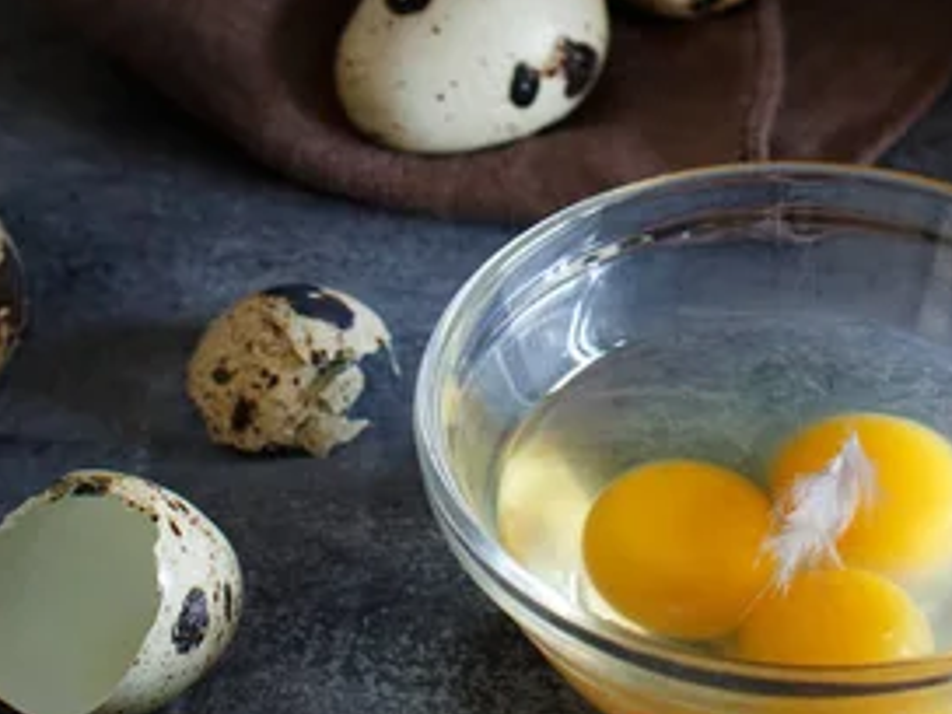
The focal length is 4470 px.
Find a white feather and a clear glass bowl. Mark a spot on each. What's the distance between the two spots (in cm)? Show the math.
White feather: at (820, 512), depth ≈ 46.8 cm
Clear glass bowl: at (754, 285), depth ≈ 50.8 cm
Difference in the image plane ≈ 2.2 cm
Depth difference = 50.8 - 46.8 = 4.0 cm
Distance = √(difference in the image plane² + depth difference²) = √(2.2² + 4.0²) = 4.6 cm
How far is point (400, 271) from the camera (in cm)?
55.5
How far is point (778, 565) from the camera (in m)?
0.464
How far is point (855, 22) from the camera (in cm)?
58.8
